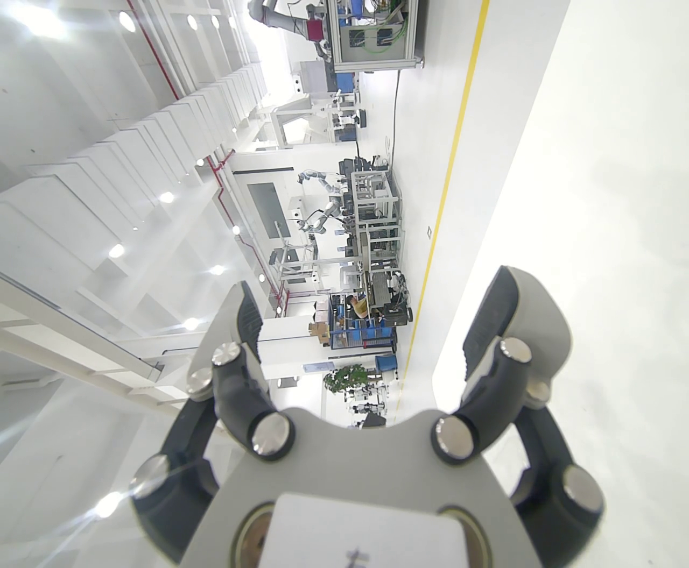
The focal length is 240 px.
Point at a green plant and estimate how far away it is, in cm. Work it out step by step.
Position in the image: (352, 375)
Opposite edges: (324, 385), (366, 371)
Apparent span = √((366 - 324)² + (385 - 371)²) = 44 px
Actual span ≈ 105.6 cm
Depth = focal length × actual span / apparent span = 240 × 105.6 / 44 = 576.0 cm
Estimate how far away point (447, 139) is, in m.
2.145
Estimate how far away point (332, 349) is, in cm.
543.5
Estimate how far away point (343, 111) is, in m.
6.026
